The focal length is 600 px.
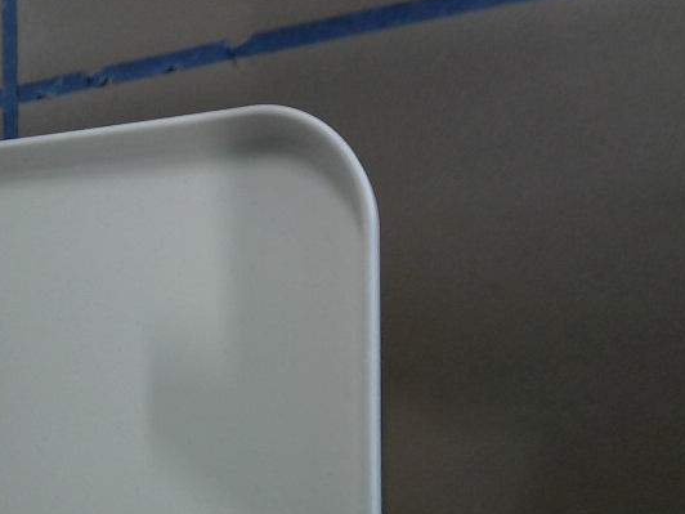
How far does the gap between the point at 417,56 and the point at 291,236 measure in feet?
0.33

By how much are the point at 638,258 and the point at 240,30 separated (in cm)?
18.6

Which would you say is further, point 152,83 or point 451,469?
point 152,83

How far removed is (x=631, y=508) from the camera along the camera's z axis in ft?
0.67

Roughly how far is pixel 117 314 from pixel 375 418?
93 millimetres

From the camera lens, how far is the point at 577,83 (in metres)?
0.22

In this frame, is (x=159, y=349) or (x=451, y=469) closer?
(x=159, y=349)

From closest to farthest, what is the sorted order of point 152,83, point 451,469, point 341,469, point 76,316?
point 341,469 → point 76,316 → point 451,469 → point 152,83

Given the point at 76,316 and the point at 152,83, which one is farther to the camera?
the point at 152,83

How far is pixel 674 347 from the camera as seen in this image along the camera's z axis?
0.665ft

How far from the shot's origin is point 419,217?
0.23 m

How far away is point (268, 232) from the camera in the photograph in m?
0.18

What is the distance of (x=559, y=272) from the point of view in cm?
21.5

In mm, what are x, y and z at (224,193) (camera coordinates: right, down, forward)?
(-37, -20, 188)

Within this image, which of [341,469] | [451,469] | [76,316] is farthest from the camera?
[451,469]

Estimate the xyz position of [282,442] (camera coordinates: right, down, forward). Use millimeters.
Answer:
(-18, 56, 179)

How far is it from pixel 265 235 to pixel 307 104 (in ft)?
0.29

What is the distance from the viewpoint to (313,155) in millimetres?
181

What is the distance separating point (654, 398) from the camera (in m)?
0.20

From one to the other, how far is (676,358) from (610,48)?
0.11 m

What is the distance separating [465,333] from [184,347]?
0.336ft

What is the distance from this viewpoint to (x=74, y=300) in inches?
7.95

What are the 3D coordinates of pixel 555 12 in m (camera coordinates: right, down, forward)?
(0.078, -0.090, 0.221)
